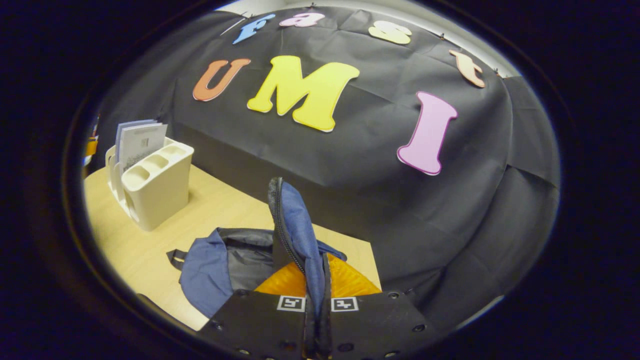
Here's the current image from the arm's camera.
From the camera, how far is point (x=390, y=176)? 47.0 centimeters
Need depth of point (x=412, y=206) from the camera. 48.7 centimeters
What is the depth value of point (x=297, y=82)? 45.4 centimeters
